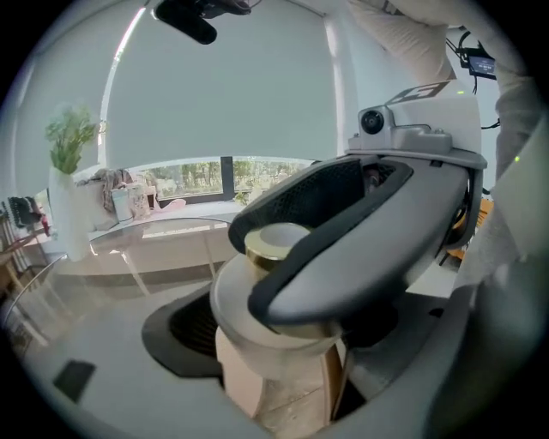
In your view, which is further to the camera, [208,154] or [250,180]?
[250,180]

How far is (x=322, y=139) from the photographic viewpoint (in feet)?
3.012

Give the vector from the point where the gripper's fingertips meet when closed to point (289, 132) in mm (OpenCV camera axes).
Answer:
(93, -648, 694)

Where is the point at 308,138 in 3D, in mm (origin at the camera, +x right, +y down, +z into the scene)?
(251, -597, 868)

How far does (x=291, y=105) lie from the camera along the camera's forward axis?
74.0 centimetres

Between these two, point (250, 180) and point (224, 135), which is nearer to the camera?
point (224, 135)

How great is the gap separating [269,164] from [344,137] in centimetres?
69.2

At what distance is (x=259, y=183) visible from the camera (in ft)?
3.231

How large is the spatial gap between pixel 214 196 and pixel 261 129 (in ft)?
1.814

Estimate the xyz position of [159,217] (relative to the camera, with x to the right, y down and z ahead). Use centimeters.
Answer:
(-61.0, -0.2, 55.0)

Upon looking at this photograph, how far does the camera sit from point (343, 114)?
859 mm

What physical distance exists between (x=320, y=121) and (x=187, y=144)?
0.962 m

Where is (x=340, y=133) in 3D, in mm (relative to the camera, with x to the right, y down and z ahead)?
(562, -731, 934)

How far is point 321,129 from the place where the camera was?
2.900ft

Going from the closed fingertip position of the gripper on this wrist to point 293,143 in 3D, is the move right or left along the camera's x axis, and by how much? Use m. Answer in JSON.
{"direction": "right", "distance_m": 0.126}

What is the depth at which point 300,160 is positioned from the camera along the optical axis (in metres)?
1.001

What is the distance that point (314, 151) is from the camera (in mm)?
923

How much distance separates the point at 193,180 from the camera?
857 mm

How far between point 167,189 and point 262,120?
2.907ft

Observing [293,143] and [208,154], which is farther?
[293,143]

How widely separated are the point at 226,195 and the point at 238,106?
1.943ft

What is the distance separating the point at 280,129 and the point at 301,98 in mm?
329

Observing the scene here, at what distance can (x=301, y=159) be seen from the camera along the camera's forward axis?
904 mm

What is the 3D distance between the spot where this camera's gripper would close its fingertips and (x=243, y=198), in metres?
0.762
